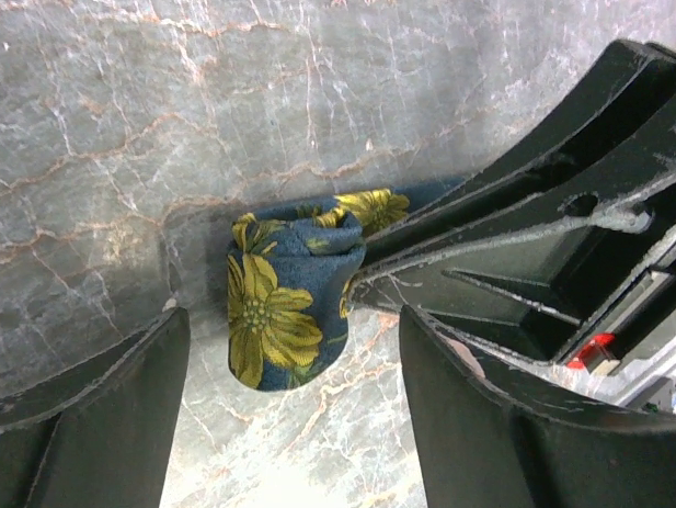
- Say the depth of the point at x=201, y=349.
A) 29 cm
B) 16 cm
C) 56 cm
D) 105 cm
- B)
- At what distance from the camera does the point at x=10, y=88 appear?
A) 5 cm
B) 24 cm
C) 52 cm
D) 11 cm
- D)
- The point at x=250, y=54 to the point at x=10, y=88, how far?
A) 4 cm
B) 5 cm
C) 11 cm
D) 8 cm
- D)
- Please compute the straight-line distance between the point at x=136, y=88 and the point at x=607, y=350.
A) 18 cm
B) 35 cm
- A)
